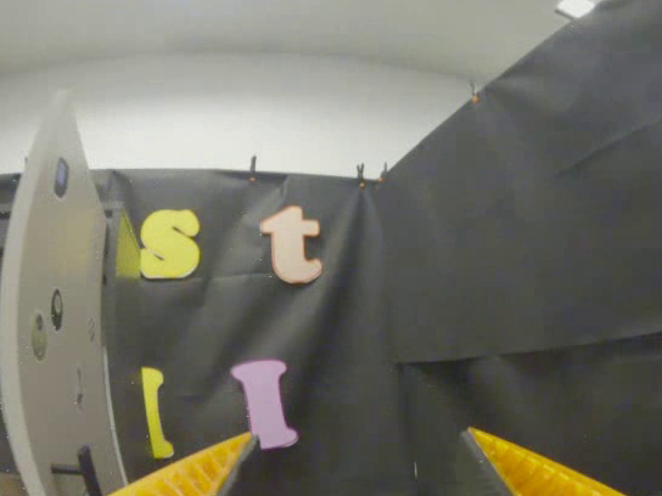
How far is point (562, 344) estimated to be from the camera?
59.6cm

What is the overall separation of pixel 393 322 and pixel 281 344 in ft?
1.113

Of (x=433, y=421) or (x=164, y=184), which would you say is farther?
(x=164, y=184)

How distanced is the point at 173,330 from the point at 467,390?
30.90 inches

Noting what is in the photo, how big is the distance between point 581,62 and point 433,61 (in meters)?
1.655

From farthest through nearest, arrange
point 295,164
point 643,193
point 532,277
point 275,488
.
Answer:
point 295,164 → point 275,488 → point 532,277 → point 643,193

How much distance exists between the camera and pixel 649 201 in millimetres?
459

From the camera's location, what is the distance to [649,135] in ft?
1.472

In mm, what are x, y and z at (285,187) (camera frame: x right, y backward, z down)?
(-148, -1275, -226)

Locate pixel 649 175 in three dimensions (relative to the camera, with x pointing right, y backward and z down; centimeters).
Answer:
(47.7, -45.6, -14.6)

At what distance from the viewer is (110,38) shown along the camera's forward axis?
60.82 inches

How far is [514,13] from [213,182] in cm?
182.5

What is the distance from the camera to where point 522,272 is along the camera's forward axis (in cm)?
71.1

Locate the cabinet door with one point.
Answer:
(54,314)

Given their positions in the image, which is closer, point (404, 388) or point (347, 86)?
point (404, 388)

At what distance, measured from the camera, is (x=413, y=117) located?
1819 mm

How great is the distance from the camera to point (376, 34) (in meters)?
1.811

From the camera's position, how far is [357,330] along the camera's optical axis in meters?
1.137
